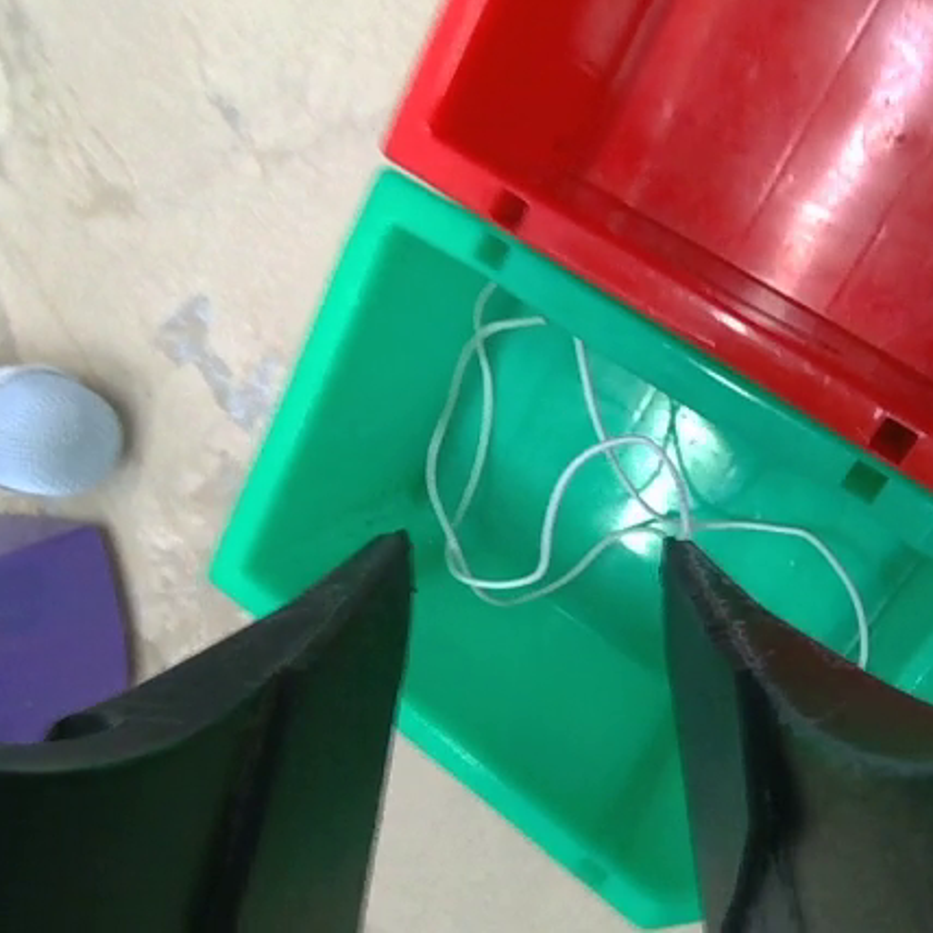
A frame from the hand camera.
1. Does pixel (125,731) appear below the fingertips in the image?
Yes
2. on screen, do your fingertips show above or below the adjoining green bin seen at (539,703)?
Above
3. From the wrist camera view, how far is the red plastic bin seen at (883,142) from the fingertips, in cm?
About 14.8 centimetres
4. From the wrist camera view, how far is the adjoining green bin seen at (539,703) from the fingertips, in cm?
About 10.7 centimetres
